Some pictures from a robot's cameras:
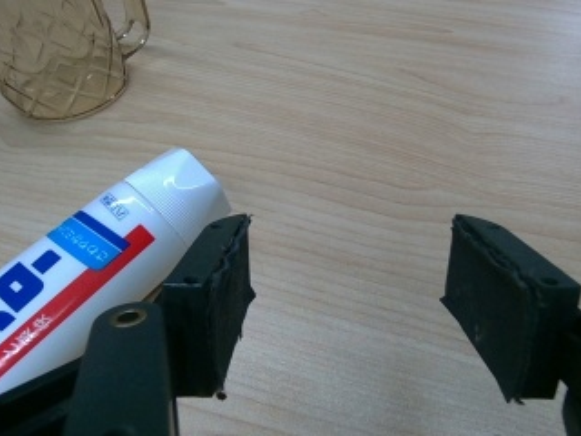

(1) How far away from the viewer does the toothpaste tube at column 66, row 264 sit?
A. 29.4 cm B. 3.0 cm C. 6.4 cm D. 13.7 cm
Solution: D. 13.7 cm
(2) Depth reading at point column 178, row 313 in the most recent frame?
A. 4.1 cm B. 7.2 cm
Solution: B. 7.2 cm
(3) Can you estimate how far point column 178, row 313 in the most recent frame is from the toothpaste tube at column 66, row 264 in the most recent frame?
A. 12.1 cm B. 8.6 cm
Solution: B. 8.6 cm
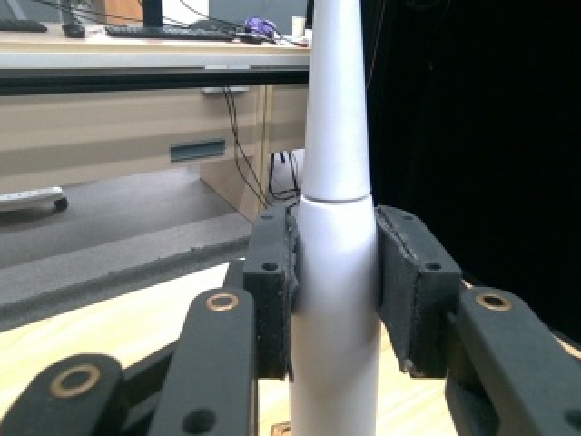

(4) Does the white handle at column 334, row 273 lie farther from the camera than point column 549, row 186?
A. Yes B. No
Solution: B. No
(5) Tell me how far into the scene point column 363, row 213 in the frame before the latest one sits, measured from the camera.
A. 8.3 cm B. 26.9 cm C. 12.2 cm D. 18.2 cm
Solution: D. 18.2 cm
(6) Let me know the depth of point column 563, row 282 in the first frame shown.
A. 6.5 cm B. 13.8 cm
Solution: A. 6.5 cm
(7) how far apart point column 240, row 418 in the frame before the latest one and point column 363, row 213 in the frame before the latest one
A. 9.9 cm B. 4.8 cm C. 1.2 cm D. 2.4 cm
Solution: A. 9.9 cm
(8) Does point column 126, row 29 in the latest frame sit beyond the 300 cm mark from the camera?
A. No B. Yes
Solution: A. No
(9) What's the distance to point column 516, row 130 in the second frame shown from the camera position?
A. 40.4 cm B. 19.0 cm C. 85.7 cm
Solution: C. 85.7 cm
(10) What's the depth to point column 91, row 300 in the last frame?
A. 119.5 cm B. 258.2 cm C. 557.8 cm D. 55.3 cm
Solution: A. 119.5 cm
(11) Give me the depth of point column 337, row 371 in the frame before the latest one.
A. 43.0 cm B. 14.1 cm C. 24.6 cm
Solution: B. 14.1 cm
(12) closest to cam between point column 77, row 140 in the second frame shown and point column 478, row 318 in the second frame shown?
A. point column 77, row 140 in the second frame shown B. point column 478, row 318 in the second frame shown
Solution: B. point column 478, row 318 in the second frame shown
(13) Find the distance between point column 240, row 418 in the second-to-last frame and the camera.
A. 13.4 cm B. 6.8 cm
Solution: A. 13.4 cm
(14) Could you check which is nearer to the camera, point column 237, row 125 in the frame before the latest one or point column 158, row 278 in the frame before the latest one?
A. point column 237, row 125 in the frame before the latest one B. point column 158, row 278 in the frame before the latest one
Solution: B. point column 158, row 278 in the frame before the latest one
